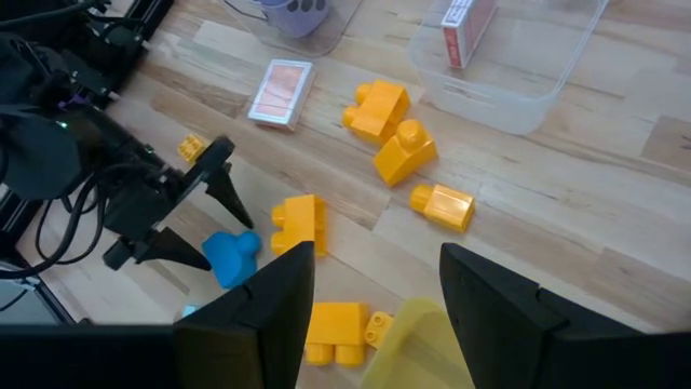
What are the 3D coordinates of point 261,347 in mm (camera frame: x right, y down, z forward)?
(-15, 26, 60)

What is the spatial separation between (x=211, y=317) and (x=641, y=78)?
426mm

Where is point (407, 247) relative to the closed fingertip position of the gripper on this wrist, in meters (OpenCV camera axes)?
(0.053, 0.036, 0.255)

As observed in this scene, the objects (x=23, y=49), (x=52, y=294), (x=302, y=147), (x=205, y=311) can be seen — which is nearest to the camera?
(x=205, y=311)

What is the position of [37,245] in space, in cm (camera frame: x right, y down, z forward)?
(-51.0, 8.3, 57.7)

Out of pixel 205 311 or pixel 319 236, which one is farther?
pixel 319 236

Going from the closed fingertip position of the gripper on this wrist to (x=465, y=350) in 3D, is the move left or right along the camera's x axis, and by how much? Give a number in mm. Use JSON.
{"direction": "right", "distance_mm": 20}

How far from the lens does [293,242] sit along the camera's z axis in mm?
378

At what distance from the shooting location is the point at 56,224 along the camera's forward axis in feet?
1.897

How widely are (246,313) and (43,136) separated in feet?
0.979

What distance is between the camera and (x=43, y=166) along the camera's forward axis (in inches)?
10.58

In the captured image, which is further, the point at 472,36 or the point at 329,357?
the point at 472,36

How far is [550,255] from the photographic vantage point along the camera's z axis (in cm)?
31.6

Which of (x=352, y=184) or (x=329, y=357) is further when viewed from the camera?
(x=352, y=184)

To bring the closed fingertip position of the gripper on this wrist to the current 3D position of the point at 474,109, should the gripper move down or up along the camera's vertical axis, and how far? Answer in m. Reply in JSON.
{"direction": "up", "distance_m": 0.102}

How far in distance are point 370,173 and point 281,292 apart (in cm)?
33.6

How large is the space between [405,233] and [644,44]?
0.963 feet

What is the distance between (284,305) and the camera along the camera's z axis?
0.072 meters

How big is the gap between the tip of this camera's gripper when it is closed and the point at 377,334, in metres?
0.246

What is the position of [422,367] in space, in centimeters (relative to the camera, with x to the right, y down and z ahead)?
(7.1, 16.0, 32.6)

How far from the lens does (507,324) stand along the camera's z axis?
6.9 cm

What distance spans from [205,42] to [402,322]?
52.4 centimetres

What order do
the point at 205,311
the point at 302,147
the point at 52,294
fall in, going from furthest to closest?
1. the point at 52,294
2. the point at 302,147
3. the point at 205,311

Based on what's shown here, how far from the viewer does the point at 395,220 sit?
0.376m

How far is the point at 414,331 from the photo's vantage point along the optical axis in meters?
0.338

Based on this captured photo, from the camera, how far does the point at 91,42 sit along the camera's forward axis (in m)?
0.573

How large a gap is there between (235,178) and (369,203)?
19.3cm
